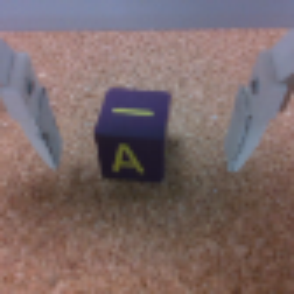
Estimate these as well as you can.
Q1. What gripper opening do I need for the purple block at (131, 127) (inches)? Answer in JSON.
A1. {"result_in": 1.2}

